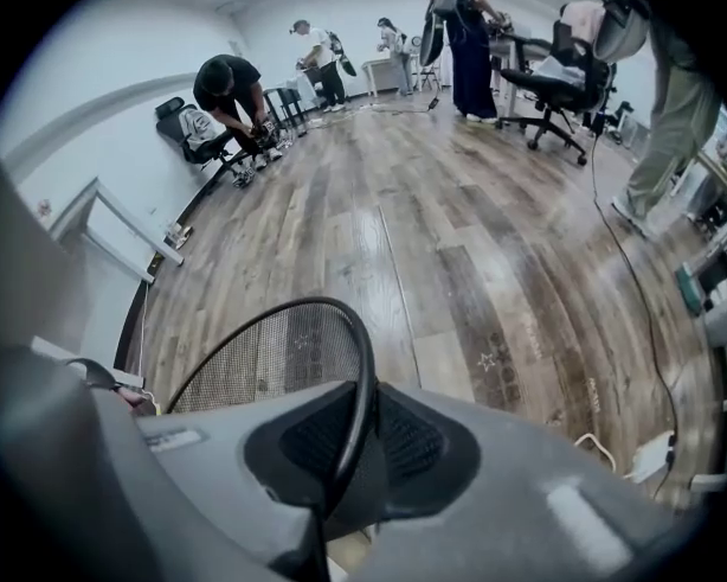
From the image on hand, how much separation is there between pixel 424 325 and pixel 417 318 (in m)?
0.02

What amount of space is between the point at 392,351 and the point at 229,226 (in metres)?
1.10

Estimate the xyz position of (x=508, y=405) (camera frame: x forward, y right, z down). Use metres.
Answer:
(0.256, 0.285, 0.226)

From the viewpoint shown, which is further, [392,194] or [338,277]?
[392,194]

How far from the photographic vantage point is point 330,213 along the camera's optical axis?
0.65 metres

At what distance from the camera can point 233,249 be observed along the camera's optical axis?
721 mm

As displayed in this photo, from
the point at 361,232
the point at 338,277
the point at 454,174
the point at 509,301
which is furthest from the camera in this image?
the point at 454,174

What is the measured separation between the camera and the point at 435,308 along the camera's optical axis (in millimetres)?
384

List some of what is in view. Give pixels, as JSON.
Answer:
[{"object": "rim wire", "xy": [362, 377]}, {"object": "mesh wall", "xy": [264, 357]}]

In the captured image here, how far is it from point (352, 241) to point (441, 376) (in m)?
0.44

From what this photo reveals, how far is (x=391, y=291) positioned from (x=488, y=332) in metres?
0.24

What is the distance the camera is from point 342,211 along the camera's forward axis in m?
0.64

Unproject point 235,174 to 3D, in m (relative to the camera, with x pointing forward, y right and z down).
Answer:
(1.409, -1.310, -1.181)

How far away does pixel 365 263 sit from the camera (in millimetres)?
490

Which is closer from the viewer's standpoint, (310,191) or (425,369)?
(425,369)

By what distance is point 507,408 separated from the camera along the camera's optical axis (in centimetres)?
25.6

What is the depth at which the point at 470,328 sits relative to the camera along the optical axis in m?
0.34

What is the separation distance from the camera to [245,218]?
84.8 cm
